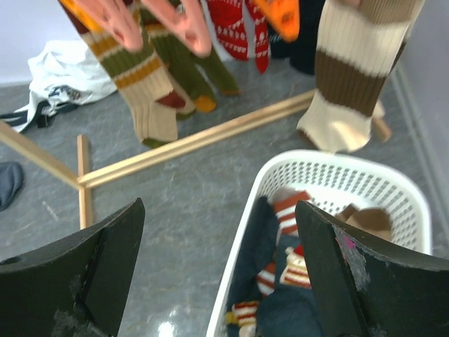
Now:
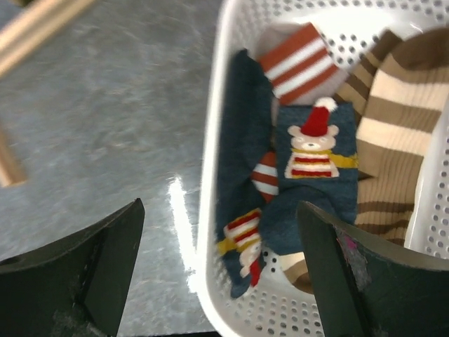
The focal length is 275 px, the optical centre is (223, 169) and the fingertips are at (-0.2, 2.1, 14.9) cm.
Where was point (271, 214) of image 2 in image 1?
[266, 305]
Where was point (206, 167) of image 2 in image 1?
[231, 256]
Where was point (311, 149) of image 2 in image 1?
[300, 265]
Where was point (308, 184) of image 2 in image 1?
[295, 290]
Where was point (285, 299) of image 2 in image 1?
out of view
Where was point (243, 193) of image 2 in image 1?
[249, 287]
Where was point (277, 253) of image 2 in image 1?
out of view
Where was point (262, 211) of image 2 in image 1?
[260, 303]
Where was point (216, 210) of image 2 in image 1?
[230, 289]
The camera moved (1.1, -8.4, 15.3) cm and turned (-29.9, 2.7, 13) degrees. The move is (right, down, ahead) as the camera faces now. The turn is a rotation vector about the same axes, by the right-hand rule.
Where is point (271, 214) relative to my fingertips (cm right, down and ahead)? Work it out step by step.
In image 1: (266, 305)
Lens distortion: small
With the camera's turn undone = (266, 305) rotated by (29.9, -2.7, -13) degrees = (260, 142)
Disparity in y = 142 − 214 = -72 px
Pixels from centre = 142 − 169 = -27 px
Depth = (focal length × move down − pixels from centre × move ahead) / disparity = (275 × (-8.4) − (-27) × 15.3) / (-72) = (-2310 − (-413.1)) / (-72) = -1896.9 / (-72) = 26.3 cm
Right of the camera = (x − centre x) × depth / focal length = (271 − 223) × 26.3 / 275 = 4.6 cm
Down from the camera = (y − centre y) × depth / focal length = (214 − 169) × 26.3 / 275 = 4.3 cm
Offset = (right, down, depth) − fingertips = (4.6, 4.3, 26.3) − (-0.2, 2.1, 14.9) = (4.8, 2.2, 11.4) cm
Between the fingers? no
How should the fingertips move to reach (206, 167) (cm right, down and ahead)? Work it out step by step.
In image 1: (231, 256)
Lens distortion: small
With the camera's turn undone = (231, 256) rotated by (29.9, -2.7, -13) degrees = (220, 108)
Disparity in y = 108 − 167 = -59 px
Pixels from centre = 108 − 169 = -61 px
Depth = (focal length × move down − pixels from centre × move ahead) / disparity = (275 × (-8.4) − (-61) × 15.3) / (-59) = (-2310 − (-933.3)) / (-59) = -1376.7 / (-59) = 23.3 cm
Right of the camera = (x − centre x) × depth / focal length = (206 − 223) × 23.3 / 275 = -1.4 cm
Down from the camera = (y − centre y) × depth / focal length = (167 − 169) × 23.3 / 275 = -0.2 cm
Offset = (right, down, depth) − fingertips = (-1.4, -0.2, 23.3) − (-0.2, 2.1, 14.9) = (-1.2, -2.3, 8.4) cm
Between the fingers? no
